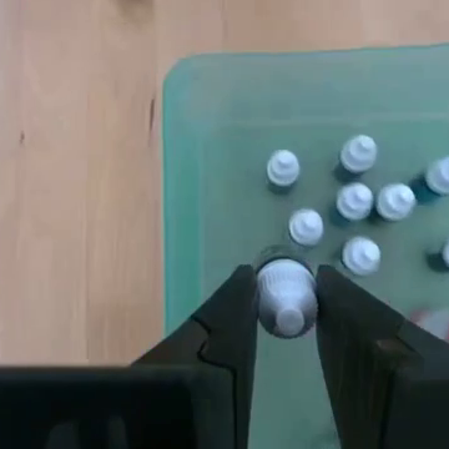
1. If the image were rotated 180 degrees, which side of the small white-capped bottle seen at (x=359, y=250) would the white cap seen at (x=284, y=280) be on, right or left?
Right
2. If the arm must stay on the far side of the small white-capped bottle seen at (x=359, y=250) from the white cap seen at (x=284, y=280), which side of the small white-capped bottle seen at (x=359, y=250) should it be on, right or left?
Right
